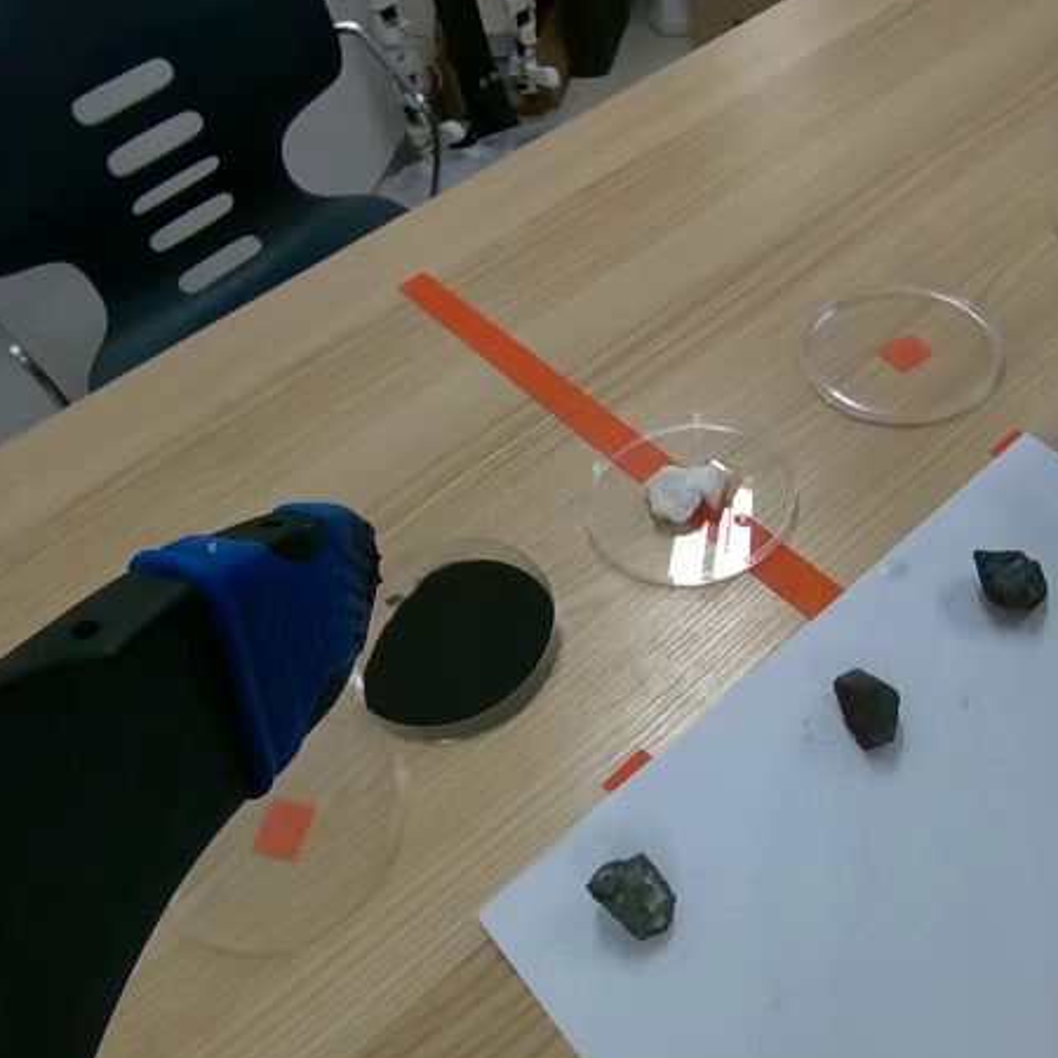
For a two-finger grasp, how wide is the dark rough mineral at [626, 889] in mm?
I'd estimate 19 millimetres.
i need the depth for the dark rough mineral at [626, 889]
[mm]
That's 286 millimetres.
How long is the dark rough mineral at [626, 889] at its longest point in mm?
27 millimetres.
